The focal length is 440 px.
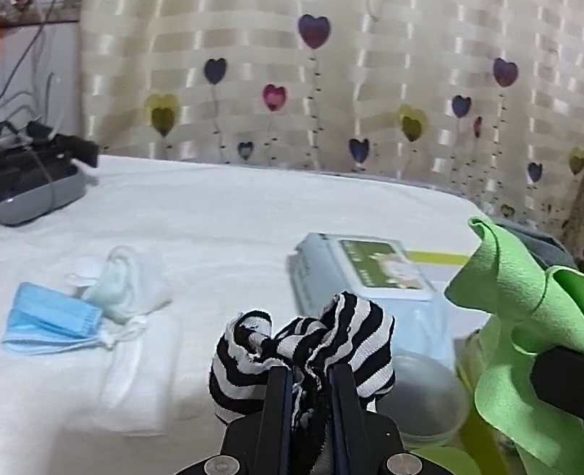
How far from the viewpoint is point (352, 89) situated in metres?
0.74

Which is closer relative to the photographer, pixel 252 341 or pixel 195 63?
pixel 252 341

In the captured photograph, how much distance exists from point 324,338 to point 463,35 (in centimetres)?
79.3

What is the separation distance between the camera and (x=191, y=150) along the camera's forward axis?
2.432 feet

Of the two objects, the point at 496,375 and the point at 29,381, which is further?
the point at 29,381

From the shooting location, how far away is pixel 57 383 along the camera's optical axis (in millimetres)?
267

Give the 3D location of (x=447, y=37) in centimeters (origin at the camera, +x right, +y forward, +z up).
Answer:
(28.4, 73.3, 37.4)

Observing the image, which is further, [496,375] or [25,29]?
[25,29]

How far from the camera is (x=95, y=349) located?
0.991ft

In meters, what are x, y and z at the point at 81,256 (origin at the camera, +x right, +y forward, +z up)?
(-0.202, 0.394, -0.016)

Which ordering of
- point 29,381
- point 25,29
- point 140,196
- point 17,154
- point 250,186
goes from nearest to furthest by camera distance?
point 29,381
point 17,154
point 140,196
point 250,186
point 25,29

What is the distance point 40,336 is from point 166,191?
28.4cm

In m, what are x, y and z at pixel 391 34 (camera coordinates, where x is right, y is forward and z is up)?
(0.174, 0.719, 0.363)

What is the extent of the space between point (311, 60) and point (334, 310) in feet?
2.38

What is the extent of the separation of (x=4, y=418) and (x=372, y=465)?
10.55 inches

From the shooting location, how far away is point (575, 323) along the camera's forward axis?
0.11m

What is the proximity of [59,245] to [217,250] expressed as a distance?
16.3 centimetres

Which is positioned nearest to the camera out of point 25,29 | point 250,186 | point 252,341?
point 252,341

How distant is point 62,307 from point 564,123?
40.32 inches

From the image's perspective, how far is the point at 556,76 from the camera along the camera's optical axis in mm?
804

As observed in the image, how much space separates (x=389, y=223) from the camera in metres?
0.55

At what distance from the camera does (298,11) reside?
71.2cm

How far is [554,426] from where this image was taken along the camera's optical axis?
0.12m
